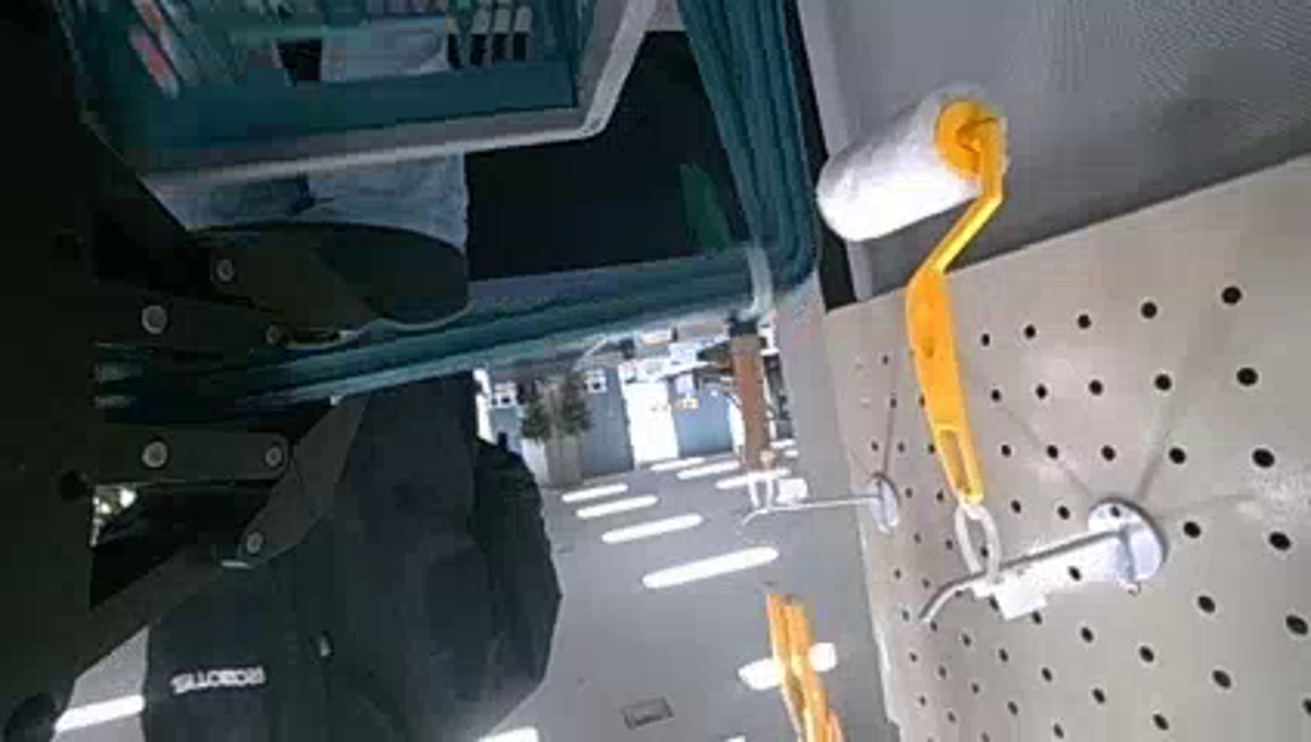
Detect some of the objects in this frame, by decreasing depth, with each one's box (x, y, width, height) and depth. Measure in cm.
metal pegboard hook: [918, 498, 248, 123]; 28.3 cm
white pegboard: [826, 161, 485, 581]; 26.1 cm
yellow paint roller: [816, 90, 189, 414]; 23.5 cm
yellow plastic handle: [906, 102, 99, 402]; 23.0 cm

